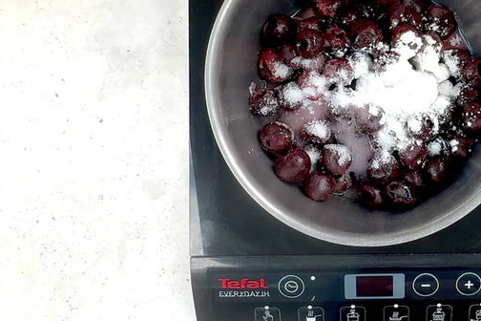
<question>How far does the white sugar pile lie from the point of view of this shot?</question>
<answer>0.667 m.</answer>
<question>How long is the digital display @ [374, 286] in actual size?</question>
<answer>0.044 m.</answer>
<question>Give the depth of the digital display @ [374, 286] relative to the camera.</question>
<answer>0.727 m.</answer>
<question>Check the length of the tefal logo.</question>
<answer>0.038 m.</answer>
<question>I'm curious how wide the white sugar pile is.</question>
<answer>0.076 m.</answer>
